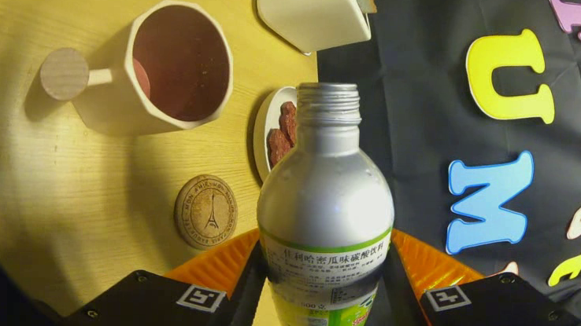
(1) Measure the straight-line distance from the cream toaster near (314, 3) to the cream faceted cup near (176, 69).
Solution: Close to 26.4 centimetres.
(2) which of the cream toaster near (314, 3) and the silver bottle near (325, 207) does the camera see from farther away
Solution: The cream toaster is further.
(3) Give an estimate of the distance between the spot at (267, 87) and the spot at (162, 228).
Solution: Looks like 26.9 centimetres.
